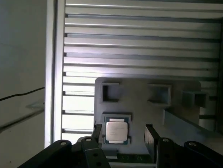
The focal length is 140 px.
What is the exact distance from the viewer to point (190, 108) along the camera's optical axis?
0.288 meters

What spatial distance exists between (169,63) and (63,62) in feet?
0.719

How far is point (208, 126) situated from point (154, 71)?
0.538ft

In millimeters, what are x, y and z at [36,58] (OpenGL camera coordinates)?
(-605, 209, -1145)

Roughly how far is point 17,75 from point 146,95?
120.6cm

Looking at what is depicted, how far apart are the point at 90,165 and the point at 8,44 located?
1.402 metres

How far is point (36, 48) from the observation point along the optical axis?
114.3cm

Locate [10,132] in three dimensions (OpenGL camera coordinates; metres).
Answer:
(-0.837, -0.402, -1.158)

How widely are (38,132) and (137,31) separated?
47.15 inches

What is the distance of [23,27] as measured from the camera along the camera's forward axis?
44.97 inches

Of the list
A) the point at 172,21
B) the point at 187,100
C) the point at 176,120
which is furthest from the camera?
the point at 172,21

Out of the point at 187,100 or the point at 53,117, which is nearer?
the point at 187,100

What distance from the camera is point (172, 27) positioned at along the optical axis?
0.950ft

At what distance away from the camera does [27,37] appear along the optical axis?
1.143m

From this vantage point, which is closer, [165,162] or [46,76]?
[165,162]

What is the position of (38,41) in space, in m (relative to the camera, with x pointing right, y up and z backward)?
(-0.586, 0.341, -1.141)

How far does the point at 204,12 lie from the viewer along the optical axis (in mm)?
287

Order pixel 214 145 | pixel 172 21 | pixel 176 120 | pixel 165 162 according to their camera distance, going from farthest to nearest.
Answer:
pixel 172 21 > pixel 176 120 > pixel 214 145 > pixel 165 162

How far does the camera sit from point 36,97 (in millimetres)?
1147

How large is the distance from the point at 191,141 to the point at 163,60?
8.33 inches

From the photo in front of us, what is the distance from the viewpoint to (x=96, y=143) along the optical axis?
0.106 m

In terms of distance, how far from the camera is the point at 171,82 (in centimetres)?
29.0

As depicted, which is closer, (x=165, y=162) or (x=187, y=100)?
(x=165, y=162)
